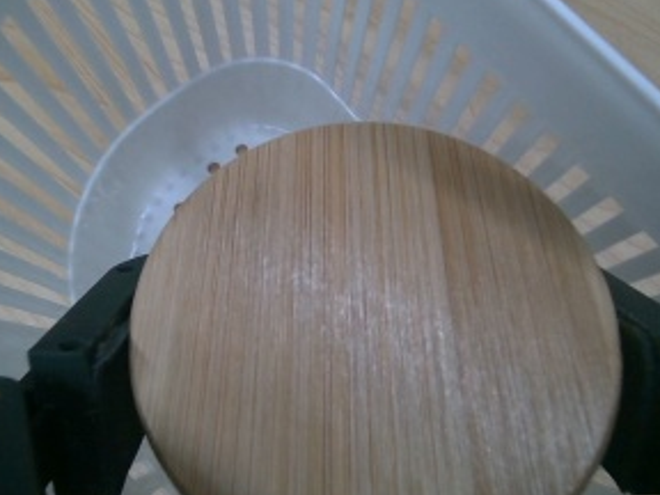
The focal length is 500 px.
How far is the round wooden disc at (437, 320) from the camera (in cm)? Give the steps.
True size ≈ 6.5 cm
Edge pixels: (134, 320), (613, 320)
Apparent size = 613 − 134 = 479 px
Depth = focal length × true size / apparent size = 500 × 6.5 / 479 = 6.8 cm
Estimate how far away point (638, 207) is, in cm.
8.3
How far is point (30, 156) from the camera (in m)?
0.118
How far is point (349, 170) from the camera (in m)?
0.080
